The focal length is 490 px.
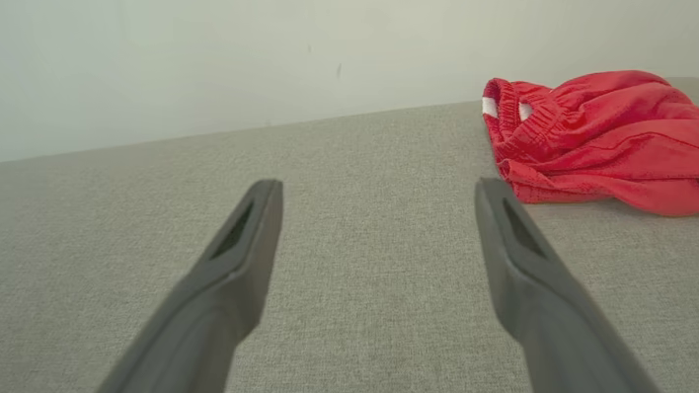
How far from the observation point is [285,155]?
43.8cm

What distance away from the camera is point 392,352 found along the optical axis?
0.830 ft

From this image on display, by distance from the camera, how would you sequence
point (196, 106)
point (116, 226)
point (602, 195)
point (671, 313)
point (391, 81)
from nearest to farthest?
1. point (671, 313)
2. point (602, 195)
3. point (116, 226)
4. point (391, 81)
5. point (196, 106)

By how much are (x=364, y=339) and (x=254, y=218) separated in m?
0.180

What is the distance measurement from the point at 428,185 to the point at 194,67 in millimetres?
432

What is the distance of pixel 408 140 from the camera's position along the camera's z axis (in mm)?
420

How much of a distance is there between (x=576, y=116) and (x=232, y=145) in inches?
12.29

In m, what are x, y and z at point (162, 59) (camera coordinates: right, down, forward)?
(-0.249, -0.183, 0.650)

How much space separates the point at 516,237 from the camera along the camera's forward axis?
0.092 metres

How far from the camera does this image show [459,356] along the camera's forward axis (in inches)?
9.60

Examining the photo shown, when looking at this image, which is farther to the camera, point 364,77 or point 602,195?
point 364,77

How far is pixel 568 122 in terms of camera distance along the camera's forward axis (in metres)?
0.313

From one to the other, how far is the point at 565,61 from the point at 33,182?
1.992 feet

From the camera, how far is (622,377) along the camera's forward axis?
2.54 inches

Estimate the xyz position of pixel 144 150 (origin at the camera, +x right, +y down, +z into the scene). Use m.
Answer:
(-0.209, -0.048, 0.513)

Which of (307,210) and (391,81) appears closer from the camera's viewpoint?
(307,210)

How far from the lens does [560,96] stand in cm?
34.6

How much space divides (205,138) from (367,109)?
23.2 cm

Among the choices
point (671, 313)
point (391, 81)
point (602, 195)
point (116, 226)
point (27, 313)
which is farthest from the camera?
point (391, 81)

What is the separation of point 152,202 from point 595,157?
0.336 meters

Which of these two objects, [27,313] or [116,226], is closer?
[27,313]

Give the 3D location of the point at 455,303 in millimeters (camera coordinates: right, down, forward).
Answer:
(58, 58, 267)

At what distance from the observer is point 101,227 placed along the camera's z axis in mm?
388
